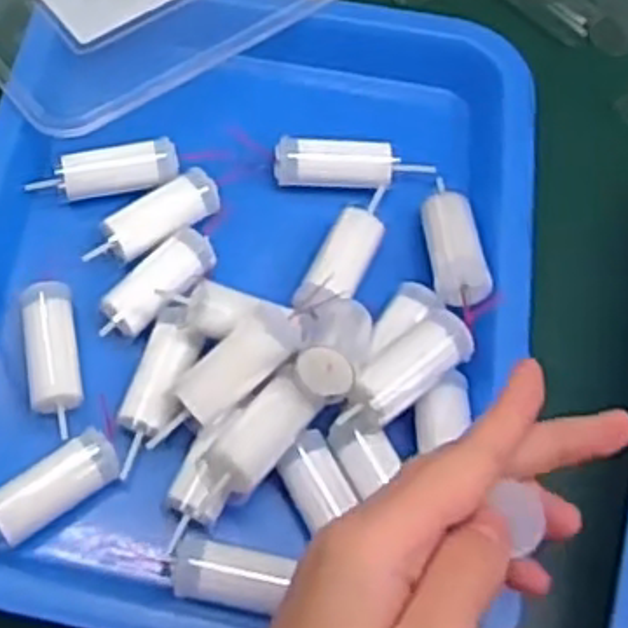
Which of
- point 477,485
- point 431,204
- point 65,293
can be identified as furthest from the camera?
point 431,204

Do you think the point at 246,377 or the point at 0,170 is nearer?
the point at 246,377

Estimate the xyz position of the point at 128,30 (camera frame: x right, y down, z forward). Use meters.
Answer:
(-0.083, -0.127, 0.432)

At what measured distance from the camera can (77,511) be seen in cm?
36.4

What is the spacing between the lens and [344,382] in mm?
347

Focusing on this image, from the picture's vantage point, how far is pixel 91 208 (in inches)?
16.54

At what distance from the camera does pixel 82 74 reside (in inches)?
16.57

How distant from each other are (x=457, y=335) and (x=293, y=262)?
77 mm

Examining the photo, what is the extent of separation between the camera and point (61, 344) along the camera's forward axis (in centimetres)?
37.9

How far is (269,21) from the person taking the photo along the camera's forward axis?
1.468 feet

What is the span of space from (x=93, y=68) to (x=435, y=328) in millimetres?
184

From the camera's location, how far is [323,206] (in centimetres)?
42.7

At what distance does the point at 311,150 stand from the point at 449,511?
193 mm

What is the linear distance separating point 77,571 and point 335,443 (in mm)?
102

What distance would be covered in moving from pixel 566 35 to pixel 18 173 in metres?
0.27

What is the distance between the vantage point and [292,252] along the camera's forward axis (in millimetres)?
420

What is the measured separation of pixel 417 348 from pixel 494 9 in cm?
21.1

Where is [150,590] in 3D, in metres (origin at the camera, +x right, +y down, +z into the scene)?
(-0.057, 0.094, 0.351)

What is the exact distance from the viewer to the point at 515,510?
0.30 metres

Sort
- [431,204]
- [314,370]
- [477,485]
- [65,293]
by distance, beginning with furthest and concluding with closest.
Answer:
[431,204] > [65,293] > [314,370] > [477,485]

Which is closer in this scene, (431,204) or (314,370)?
(314,370)

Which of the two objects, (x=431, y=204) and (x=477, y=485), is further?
(x=431, y=204)

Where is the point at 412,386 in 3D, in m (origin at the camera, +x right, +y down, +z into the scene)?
(0.034, 0.025, 0.371)
